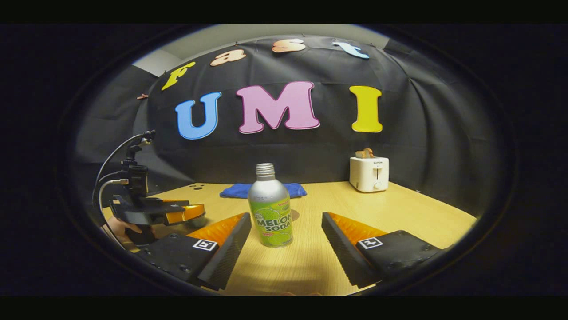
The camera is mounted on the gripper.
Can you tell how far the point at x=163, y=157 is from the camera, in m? 0.523 metres.
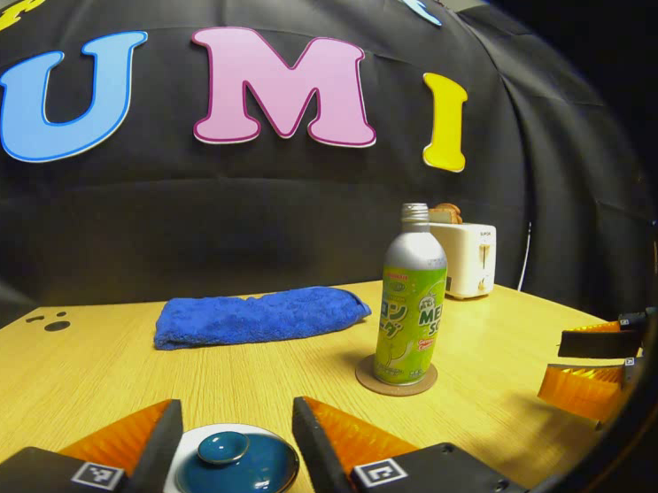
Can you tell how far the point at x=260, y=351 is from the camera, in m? 0.337 metres.
